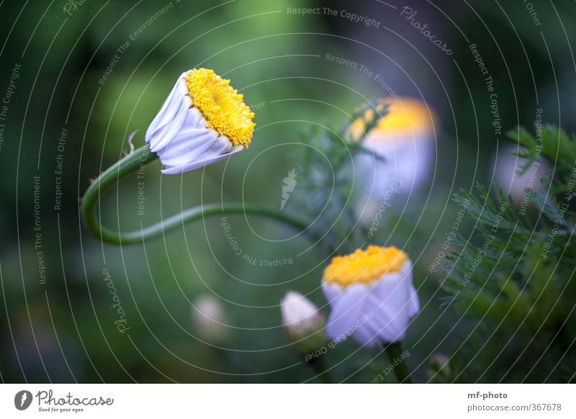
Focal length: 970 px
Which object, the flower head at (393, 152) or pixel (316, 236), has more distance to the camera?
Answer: the flower head at (393, 152)
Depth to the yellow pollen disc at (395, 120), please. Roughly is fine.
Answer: 19 centimeters
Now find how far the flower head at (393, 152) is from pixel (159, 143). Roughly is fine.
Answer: 7 centimeters
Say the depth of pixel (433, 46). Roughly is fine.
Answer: 21 centimeters
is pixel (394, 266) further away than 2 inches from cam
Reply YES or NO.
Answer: YES
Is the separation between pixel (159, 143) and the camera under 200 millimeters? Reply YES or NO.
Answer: YES
